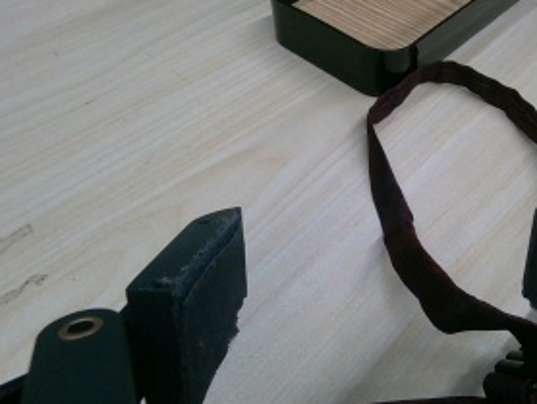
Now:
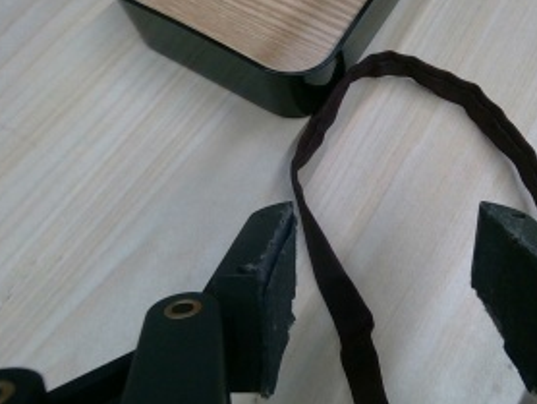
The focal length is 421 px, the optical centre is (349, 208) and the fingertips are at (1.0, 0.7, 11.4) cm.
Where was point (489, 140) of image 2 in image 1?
[522, 132]
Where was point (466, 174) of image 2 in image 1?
[501, 152]
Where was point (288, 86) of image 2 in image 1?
[374, 61]
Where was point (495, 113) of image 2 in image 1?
[528, 109]
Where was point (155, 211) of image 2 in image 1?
[261, 132]
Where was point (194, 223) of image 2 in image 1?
[286, 144]
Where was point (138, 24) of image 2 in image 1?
[280, 23]
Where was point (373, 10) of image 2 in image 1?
[447, 29]
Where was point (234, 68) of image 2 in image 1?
[339, 50]
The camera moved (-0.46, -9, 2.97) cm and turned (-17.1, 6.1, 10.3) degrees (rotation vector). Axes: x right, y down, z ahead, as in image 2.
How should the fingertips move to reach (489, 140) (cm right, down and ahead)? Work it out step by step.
Match in image 1: (522, 132)
Lens distortion: small
Corrected for the turn = (522, 132) rotated by (17.1, -6.1, -10.3) degrees = (459, -33)
Shift in y = -33 − 140 = -173 px
Pixels from centre = -33 − 208 = -241 px
Depth = (focal length × move down − pixels from centre × move ahead) / shift = (421 × (-9) − (-241) × 2.97) / (-173) = (-3789 − (-715.77)) / (-173) = -3073.23 / (-173) = 17.8 cm
Right of the camera = (x − centre x) × depth / focal length = (489 − 349) × 17.8 / 421 = 5.9 cm
Down from the camera = (y − centre y) × depth / focal length = (140 − 208) × 17.8 / 421 = -2.9 cm
Offset = (right, down, depth) − fingertips = (5.9, -2.9, 17.8) − (1.0, 0.7, 11.4) = (4.9, -3.6, 6.4) cm
Between the fingers? no
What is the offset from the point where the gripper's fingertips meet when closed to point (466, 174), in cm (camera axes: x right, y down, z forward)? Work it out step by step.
Match in image 1: (501, 152)
Lens distortion: small
Corrected for the turn = (501, 152) rotated by (17.1, -6.1, -10.3) degrees = (439, -6)
Shift in y = -6 − 174 = -180 px
Pixels from centre = -6 − 208 = -214 px
Depth = (focal length × move down − pixels from centre × move ahead) / shift = (421 × (-9) − (-214) × 2.97) / (-180) = (-3789 − (-635.58)) / (-180) = -3153.42 / (-180) = 17.5 cm
Right of the camera = (x − centre x) × depth / focal length = (466 − 349) × 17.5 / 421 = 4.9 cm
Down from the camera = (y − centre y) × depth / focal length = (174 − 208) × 17.5 / 421 = -1.4 cm
Offset = (right, down, depth) − fingertips = (4.9, -1.4, 17.5) − (1.0, 0.7, 11.4) = (3.9, -2.1, 6.1) cm
Between the fingers? no
